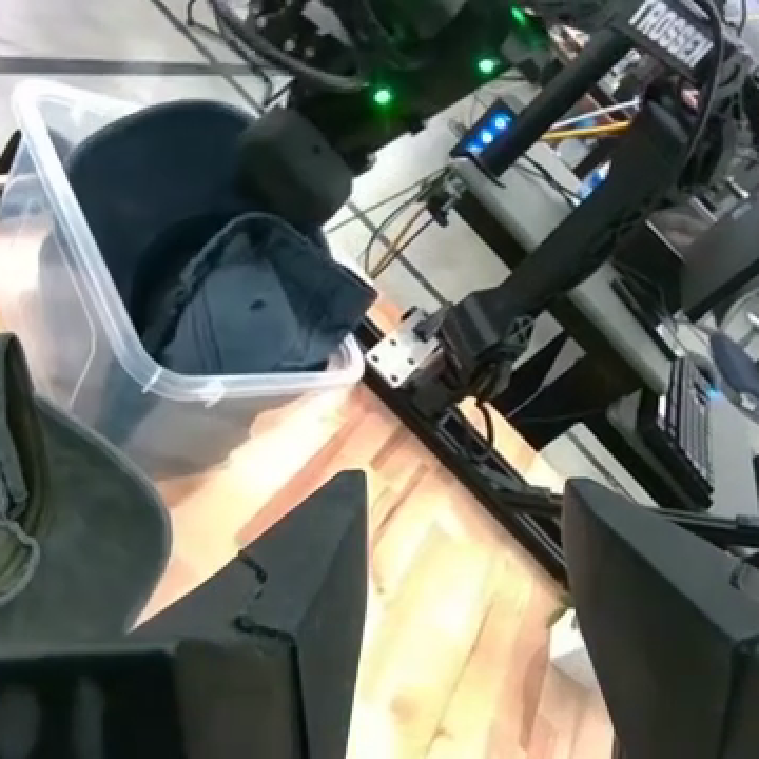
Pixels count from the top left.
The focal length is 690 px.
Q1. If the blue cap at column 228, row 277 gets towed away from the middle of the image, which side goes last, left or right?
A1. Right.

Q2. Pulling the blue cap at column 228, row 277 toward the side edge of the photo it's closest to: left or right?
A2. Left.

